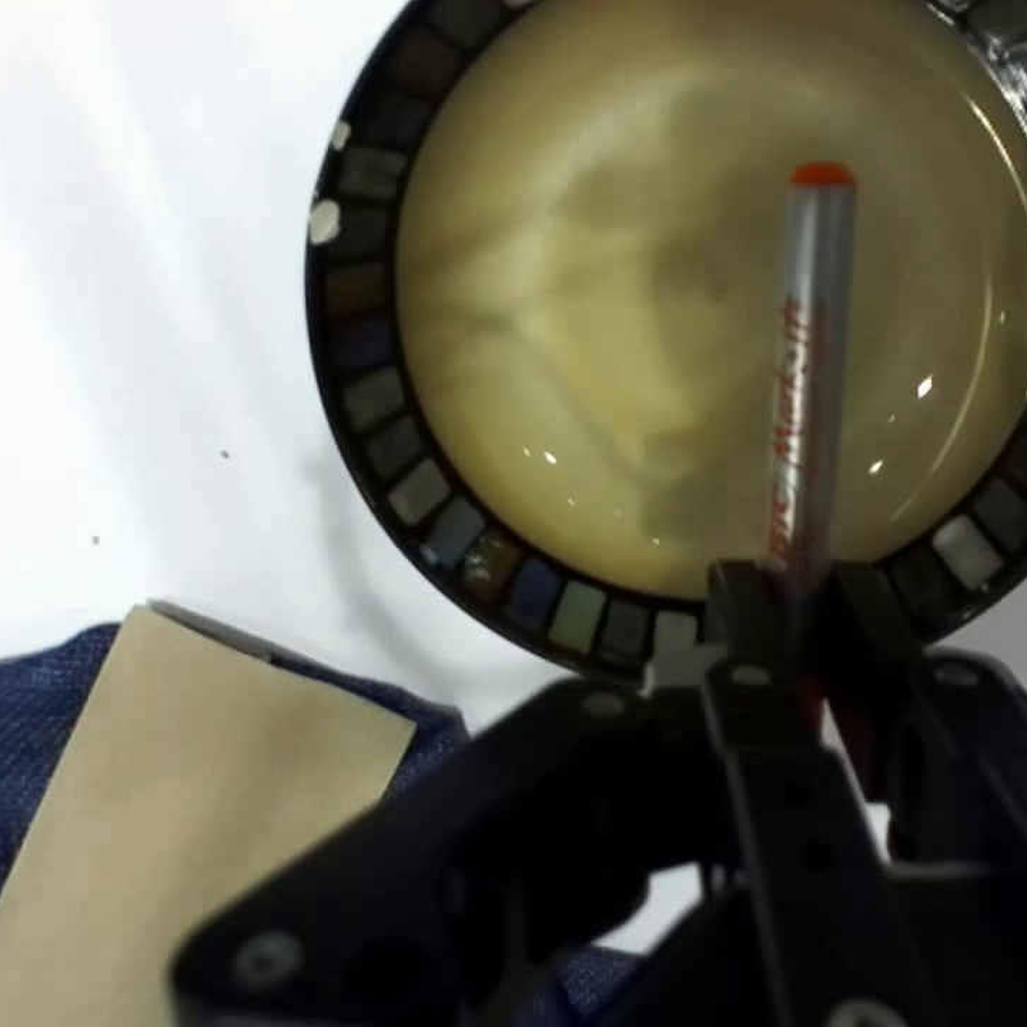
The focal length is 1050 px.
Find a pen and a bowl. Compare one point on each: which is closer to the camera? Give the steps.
Pen: at (809, 370), depth ~ 16.1 cm
Bowl: at (591, 315), depth ~ 29.1 cm
Comparison: 16.1 < 29.1
Closer to the camera: pen
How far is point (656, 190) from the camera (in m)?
0.278
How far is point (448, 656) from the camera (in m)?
0.351
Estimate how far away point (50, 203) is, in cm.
29.8
